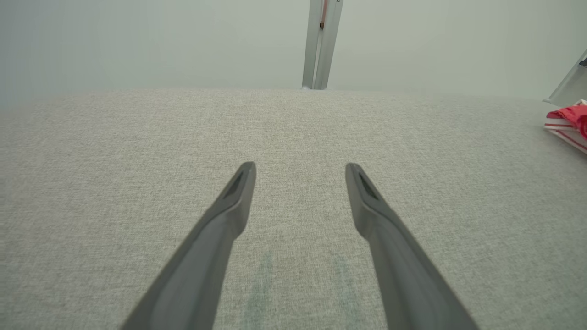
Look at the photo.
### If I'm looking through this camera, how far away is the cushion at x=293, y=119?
approx. 10.9 inches

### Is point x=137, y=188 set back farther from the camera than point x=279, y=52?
no

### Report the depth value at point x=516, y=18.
approx. 24.2 inches

